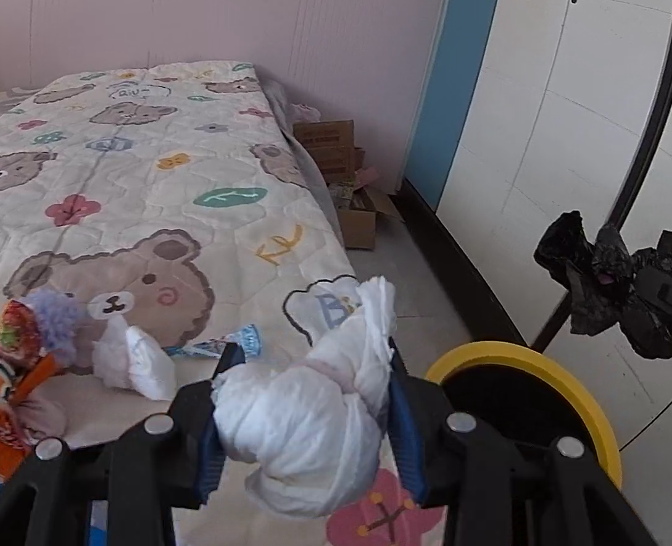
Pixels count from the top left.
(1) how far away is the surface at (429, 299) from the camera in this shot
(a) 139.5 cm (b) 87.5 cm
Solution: (a)
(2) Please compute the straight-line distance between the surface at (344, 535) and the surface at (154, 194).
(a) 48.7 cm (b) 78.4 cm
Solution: (a)
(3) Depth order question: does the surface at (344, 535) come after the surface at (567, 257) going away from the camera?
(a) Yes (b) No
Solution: (a)
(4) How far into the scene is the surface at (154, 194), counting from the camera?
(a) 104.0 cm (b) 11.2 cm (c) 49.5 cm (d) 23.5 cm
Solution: (c)
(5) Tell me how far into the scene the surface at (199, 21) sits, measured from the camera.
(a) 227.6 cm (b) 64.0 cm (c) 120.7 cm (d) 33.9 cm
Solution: (c)
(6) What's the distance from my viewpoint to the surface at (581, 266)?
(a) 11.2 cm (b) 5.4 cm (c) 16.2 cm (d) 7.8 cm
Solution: (c)
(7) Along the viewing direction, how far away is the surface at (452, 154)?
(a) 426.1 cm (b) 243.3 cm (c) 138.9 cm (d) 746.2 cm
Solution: (c)
